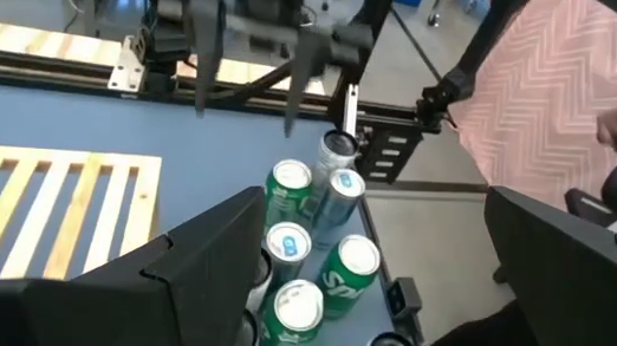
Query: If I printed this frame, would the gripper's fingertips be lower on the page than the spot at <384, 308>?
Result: No.
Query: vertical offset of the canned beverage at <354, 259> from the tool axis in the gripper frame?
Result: You'd move 25 centimeters down.
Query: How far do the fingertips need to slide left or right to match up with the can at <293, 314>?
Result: 6 centimeters left, roughly.
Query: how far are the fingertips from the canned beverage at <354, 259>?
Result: My estimate: 38 centimeters.
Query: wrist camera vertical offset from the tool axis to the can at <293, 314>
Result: 25 centimeters down relative to the gripper axis.
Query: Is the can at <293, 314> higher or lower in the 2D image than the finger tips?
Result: The can at <293, 314> is lower in the 2D image.
